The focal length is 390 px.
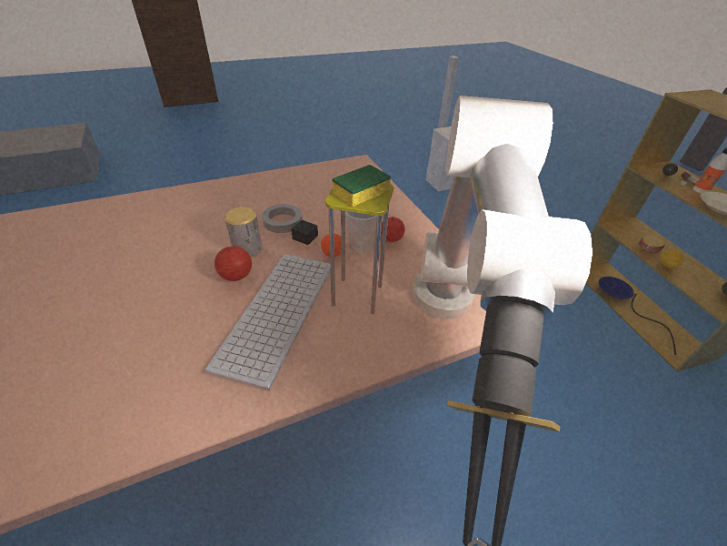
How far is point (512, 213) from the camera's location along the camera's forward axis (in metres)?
0.458

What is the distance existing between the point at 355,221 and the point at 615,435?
1.171 m

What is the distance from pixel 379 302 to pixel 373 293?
0.246 feet

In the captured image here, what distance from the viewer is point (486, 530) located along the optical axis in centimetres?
109.4

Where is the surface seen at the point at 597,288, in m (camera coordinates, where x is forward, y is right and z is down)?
(1.841, 1.116, 0.076)

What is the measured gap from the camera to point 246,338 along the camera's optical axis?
30.42 inches

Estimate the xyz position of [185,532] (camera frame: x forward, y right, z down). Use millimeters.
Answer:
(1065, -490, 716)

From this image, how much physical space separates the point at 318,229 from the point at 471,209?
55.8 centimetres

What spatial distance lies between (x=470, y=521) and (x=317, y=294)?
0.578 metres

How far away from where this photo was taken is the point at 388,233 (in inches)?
39.74

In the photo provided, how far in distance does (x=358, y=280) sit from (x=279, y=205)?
369mm

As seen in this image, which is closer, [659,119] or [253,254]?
[253,254]

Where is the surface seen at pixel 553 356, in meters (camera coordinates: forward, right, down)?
(1.550, 0.764, 0.334)

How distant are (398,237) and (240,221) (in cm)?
39.8

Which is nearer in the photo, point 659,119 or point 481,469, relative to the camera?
point 481,469

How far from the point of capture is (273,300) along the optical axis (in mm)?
854

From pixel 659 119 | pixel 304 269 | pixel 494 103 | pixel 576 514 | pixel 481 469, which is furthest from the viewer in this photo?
pixel 659 119

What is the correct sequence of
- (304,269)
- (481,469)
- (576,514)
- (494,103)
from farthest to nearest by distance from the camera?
1. (576,514)
2. (304,269)
3. (494,103)
4. (481,469)

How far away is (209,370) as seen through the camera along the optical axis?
71.8 cm

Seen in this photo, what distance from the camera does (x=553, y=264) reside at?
0.427 metres

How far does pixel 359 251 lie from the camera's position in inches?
39.57

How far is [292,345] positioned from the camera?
77.8cm
